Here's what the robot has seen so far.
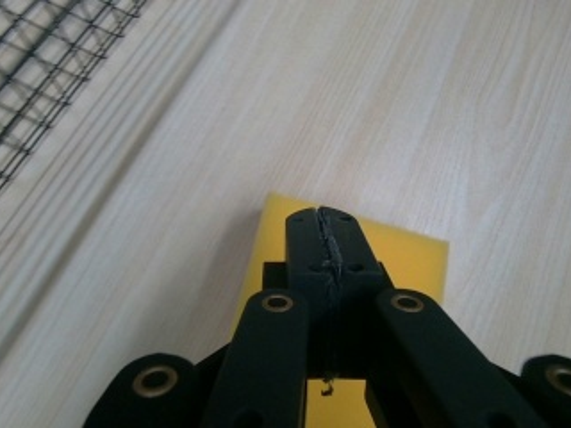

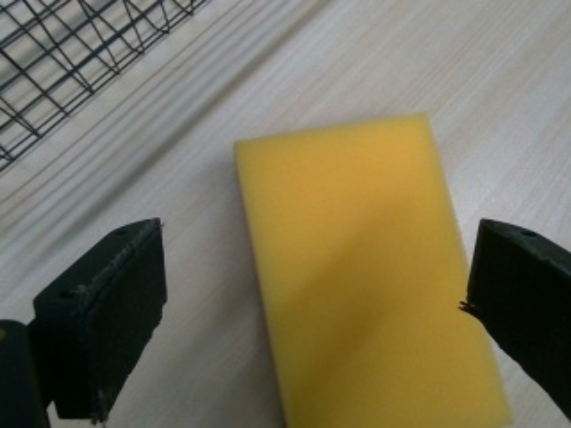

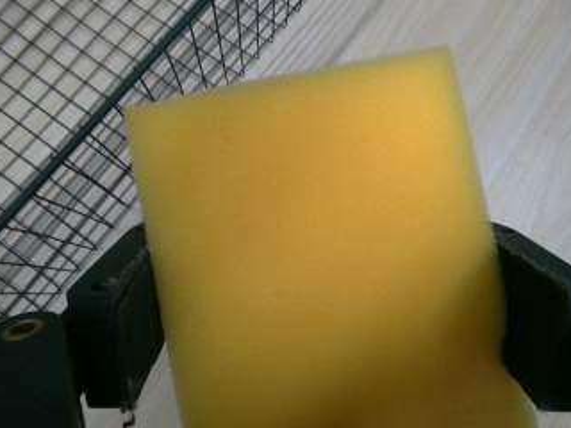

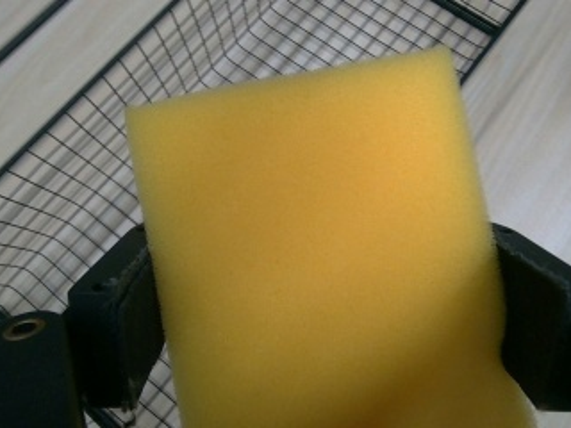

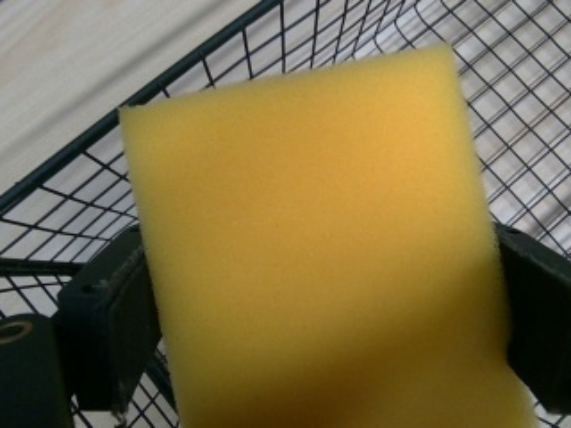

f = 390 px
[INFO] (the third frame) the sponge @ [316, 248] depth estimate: 7.3cm
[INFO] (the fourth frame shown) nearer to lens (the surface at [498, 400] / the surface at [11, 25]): the surface at [498, 400]
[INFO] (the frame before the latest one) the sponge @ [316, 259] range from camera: 7.3cm
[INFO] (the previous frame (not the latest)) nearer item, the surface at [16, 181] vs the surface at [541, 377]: the surface at [541, 377]
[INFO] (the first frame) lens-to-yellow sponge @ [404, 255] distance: 13.9cm
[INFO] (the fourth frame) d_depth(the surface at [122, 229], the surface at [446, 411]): 17.5cm
